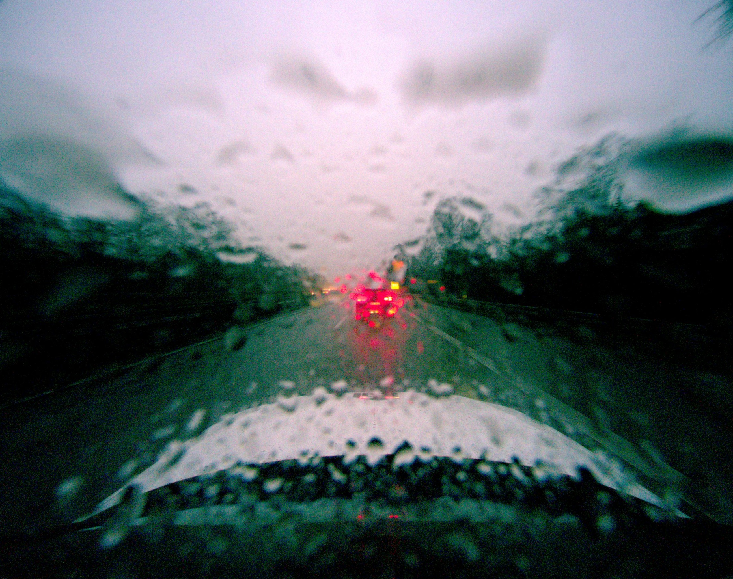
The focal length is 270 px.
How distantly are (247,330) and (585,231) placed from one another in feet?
37.9

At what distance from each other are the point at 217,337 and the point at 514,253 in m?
63.4

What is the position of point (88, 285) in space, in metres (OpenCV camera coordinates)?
(-6.96, -0.06, 6.74)

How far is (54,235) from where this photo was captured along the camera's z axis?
251 inches

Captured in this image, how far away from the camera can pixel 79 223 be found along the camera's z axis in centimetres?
654

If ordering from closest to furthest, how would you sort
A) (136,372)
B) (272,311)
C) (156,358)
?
(136,372) < (156,358) < (272,311)

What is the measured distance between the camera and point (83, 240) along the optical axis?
6.61 meters

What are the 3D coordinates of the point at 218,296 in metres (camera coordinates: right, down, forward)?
(-7.33, 0.43, 13.12)

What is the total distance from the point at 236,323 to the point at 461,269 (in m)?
50.1

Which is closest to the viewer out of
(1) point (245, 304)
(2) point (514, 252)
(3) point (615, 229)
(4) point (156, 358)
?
(4) point (156, 358)

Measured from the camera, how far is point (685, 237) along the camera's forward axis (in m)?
6.25

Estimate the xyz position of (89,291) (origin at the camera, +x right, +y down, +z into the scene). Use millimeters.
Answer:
(-7009, 78, 6812)

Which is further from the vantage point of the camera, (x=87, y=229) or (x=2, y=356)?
(x=87, y=229)

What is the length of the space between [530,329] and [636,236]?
15.7ft

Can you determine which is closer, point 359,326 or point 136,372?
point 136,372

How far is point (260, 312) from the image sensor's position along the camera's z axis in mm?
15078

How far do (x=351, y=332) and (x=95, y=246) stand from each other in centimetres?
828

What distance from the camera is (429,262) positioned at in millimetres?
34398

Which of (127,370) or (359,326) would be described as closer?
(127,370)

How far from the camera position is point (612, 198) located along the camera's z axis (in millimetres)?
6824

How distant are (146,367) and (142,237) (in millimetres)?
3648

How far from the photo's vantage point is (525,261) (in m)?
19.2

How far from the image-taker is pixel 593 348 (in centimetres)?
673
